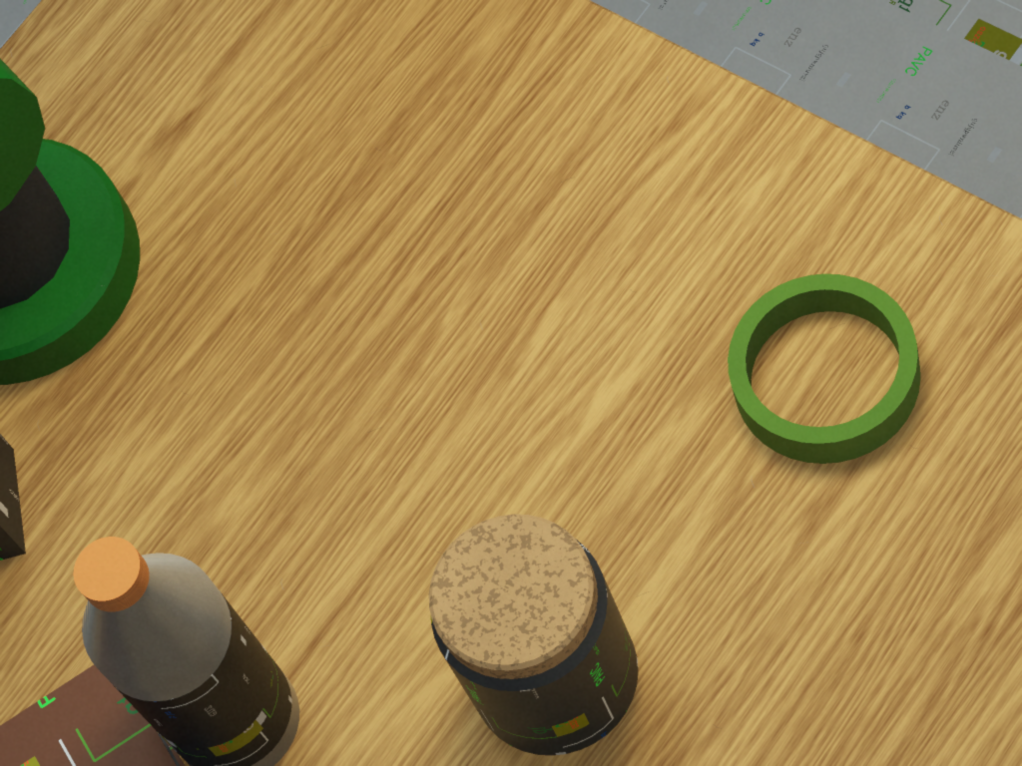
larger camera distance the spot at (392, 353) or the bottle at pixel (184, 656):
The spot at (392, 353).
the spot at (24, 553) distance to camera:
4.6 feet.
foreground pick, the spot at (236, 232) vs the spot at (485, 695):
The spot at (485, 695).
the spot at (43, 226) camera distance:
4.7 feet.
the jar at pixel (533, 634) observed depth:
4.0 feet.
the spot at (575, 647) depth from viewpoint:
4.0 feet.
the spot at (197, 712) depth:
4.1 feet.
